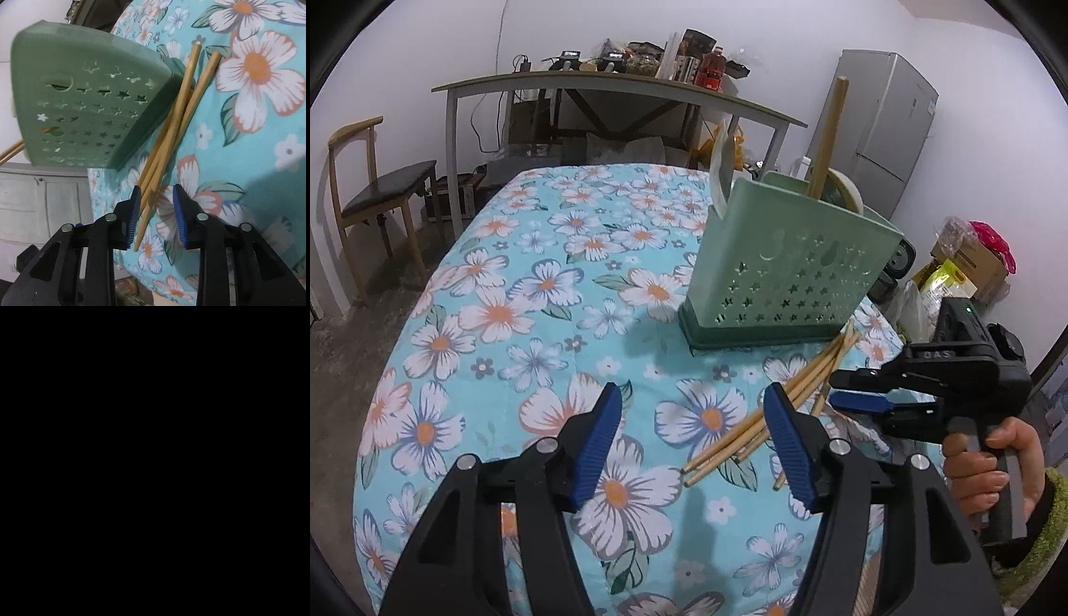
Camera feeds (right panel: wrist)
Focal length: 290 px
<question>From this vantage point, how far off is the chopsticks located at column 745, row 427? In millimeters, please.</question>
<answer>~187 millimeters.</answer>
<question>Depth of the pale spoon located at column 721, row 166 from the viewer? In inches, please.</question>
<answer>~6.4 inches.</answer>
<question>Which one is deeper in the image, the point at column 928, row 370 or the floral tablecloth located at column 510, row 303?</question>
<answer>The floral tablecloth located at column 510, row 303.</answer>
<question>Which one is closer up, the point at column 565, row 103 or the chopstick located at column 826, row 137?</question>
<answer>The chopstick located at column 826, row 137.</answer>
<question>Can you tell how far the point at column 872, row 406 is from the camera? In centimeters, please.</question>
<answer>~20.7 centimeters.</answer>
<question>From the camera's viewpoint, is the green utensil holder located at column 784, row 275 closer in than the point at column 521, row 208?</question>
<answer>Yes.</answer>
